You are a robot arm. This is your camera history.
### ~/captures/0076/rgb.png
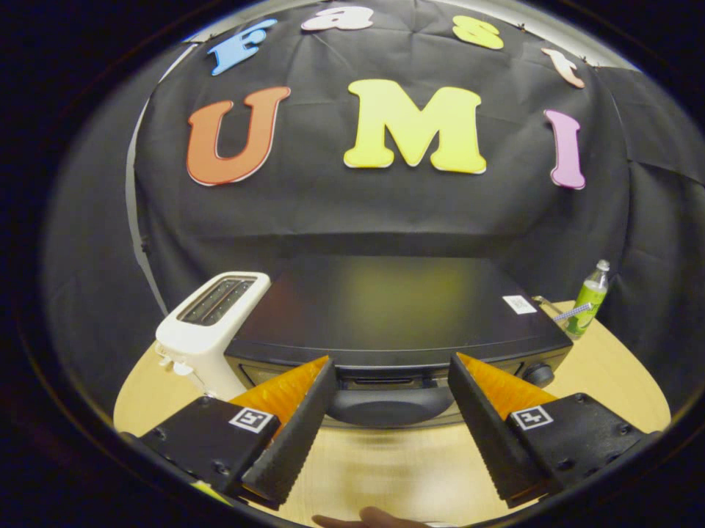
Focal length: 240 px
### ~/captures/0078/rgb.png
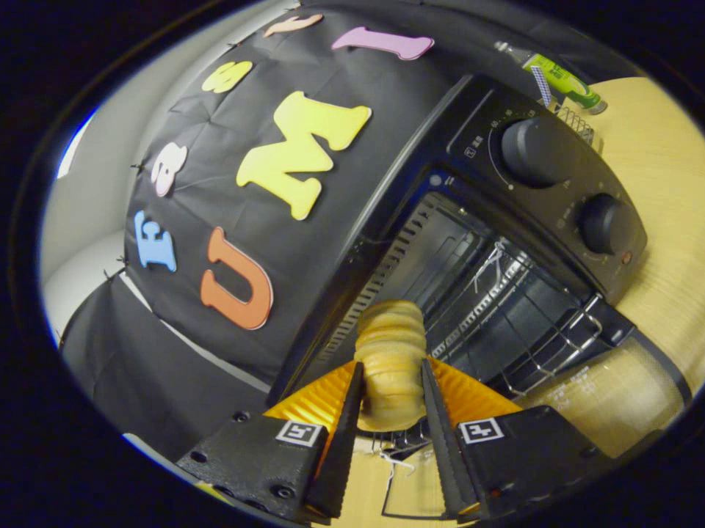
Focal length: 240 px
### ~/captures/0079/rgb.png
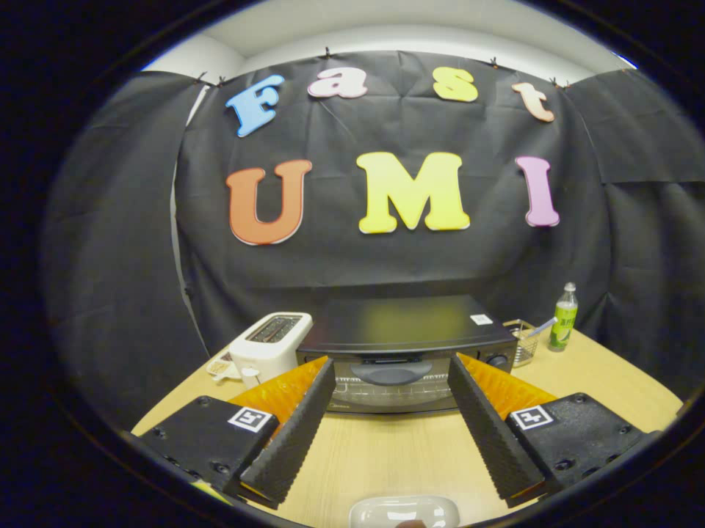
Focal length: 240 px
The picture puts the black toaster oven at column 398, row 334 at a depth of 334 millimetres.
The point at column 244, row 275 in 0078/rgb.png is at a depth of 661 millimetres.
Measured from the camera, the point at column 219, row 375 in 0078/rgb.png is 718 millimetres away.
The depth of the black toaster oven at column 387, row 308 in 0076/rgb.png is 227 millimetres.
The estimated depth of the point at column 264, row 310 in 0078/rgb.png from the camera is 664 millimetres.
